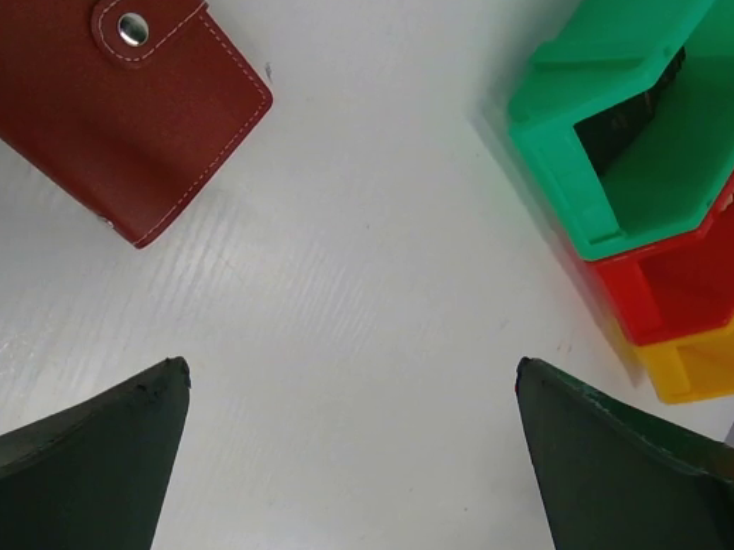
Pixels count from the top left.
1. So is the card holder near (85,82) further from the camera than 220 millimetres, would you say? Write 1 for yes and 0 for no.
0
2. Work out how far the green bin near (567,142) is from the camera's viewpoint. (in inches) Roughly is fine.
Approx. 11 inches.
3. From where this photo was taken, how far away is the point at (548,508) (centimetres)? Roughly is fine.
Approx. 13 centimetres.
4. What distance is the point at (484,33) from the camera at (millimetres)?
Approx. 295 millimetres.
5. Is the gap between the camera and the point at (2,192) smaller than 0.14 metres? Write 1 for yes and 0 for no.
0
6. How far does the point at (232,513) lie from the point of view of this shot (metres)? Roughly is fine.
Approx. 0.28 metres.
